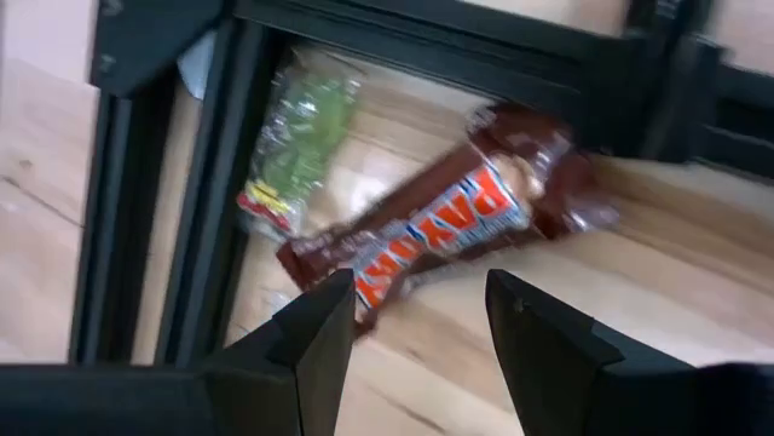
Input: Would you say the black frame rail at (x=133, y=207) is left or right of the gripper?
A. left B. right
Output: A.
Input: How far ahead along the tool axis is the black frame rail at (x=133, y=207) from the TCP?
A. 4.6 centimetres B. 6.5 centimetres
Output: B.
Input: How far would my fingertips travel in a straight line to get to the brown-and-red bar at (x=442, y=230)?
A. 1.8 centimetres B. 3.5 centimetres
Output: A.
